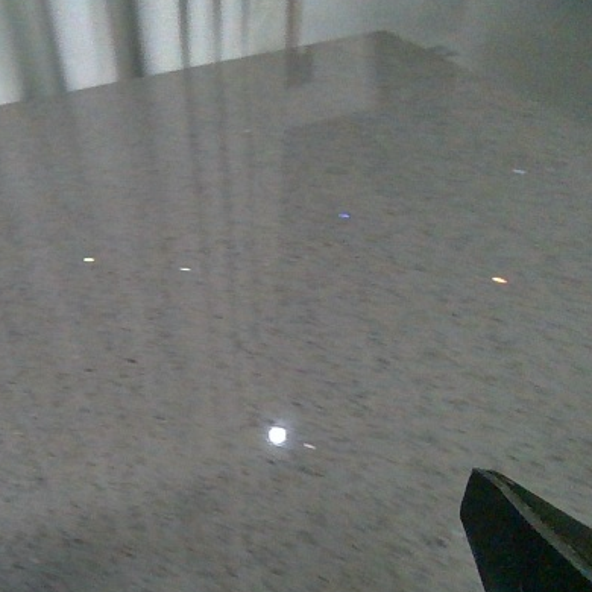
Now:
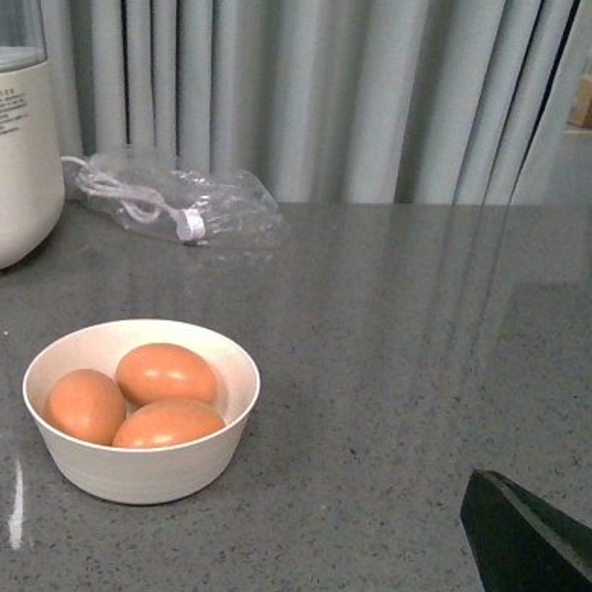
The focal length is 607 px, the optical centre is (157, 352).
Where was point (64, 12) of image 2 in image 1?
out of view
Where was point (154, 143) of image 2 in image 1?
out of view
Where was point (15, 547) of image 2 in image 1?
out of view
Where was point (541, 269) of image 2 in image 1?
[265, 138]
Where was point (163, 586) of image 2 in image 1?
out of view
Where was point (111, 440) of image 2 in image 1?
out of view
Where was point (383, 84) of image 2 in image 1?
out of view
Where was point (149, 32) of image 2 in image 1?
out of view
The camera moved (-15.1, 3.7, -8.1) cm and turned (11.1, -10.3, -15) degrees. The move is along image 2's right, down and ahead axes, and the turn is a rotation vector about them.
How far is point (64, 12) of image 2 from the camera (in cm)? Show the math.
Match in image 1: out of view, so can't triangulate
Depth by eye ≈ 61.9 cm
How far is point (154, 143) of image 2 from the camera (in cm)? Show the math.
Match in image 1: out of view, so can't triangulate
Depth by eye ≈ 69.7 cm
